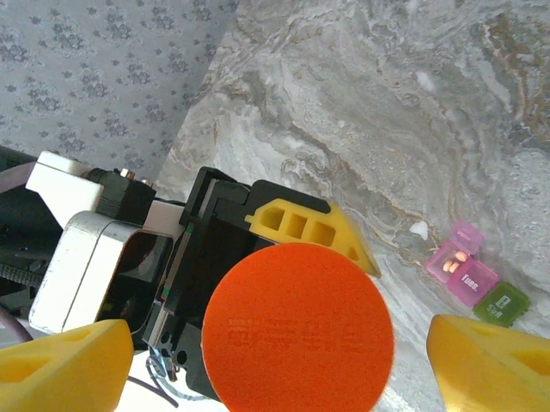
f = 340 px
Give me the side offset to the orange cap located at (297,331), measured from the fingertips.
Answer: Right 0.4 cm
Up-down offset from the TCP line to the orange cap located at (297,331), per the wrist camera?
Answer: Up 0.8 cm
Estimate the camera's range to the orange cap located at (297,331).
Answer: 8.4 cm
